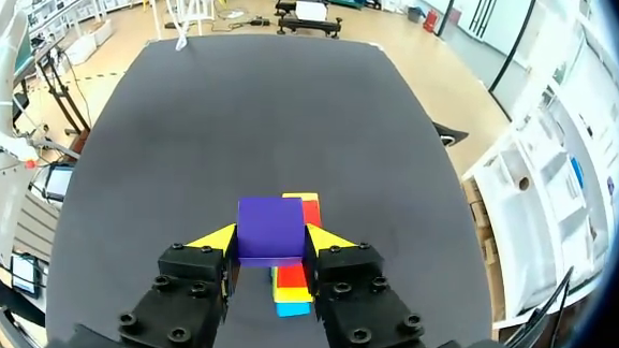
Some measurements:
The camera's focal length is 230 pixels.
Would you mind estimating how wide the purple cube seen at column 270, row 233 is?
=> approximately 0.033 meters
